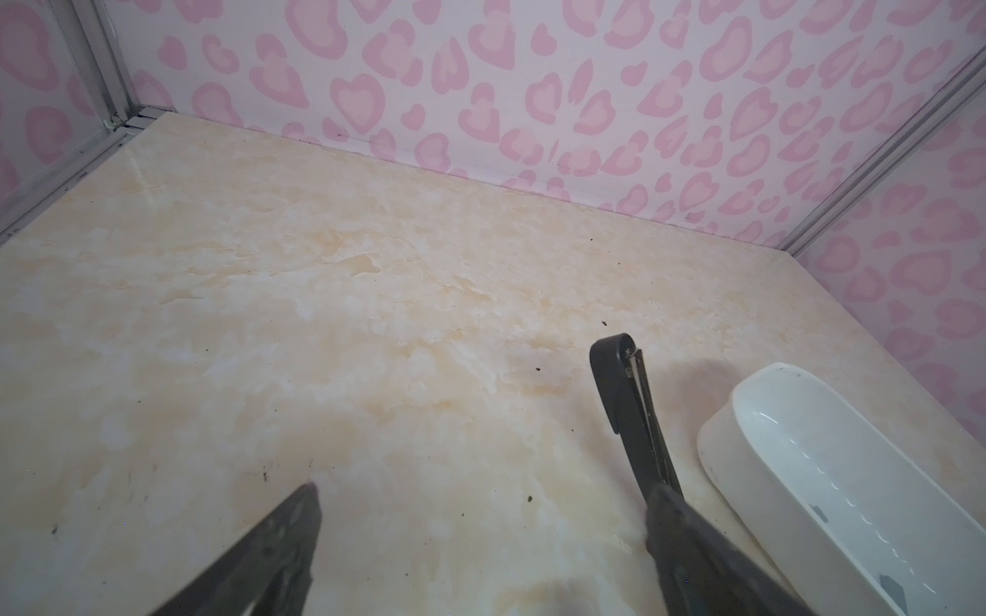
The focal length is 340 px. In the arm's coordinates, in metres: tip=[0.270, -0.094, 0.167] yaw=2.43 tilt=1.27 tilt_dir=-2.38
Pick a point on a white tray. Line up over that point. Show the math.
White tray: at (871, 542)
Going straight down, the gripper lands at: (399, 599)
Error right in the picture: about 0.420 m
Error up in the picture: about 0.047 m
Picture right, in the arm's axes = (cos(yaw), sin(yaw)) = (cos(2.43), sin(2.43)) = (-0.757, 0.653)
Picture up, in the arm's axes = (-sin(yaw), cos(yaw)) = (-0.653, -0.757)
Move = error right * picture right + error up * picture up = 0.420 * (-0.757, 0.653) + 0.047 * (-0.653, -0.757) = (-0.349, 0.239) m
Target = tip + move = (0.270, -0.094) + (-0.349, 0.239) = (-0.079, 0.145) m
Distance to move = sqrt((-0.349)^2 + 0.239^2) = 0.423 m
Lined up before the move (within 0.02 m)? 0.423 >= 0.02, so no
